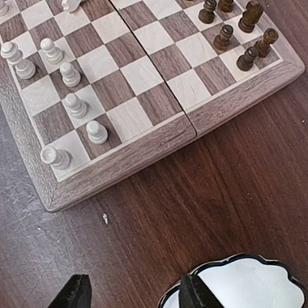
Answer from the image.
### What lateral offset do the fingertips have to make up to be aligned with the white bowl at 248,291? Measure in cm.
Best guess: 9.6 centimeters to the right.

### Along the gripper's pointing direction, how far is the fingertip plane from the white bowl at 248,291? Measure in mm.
64 millimeters from the fingertips.

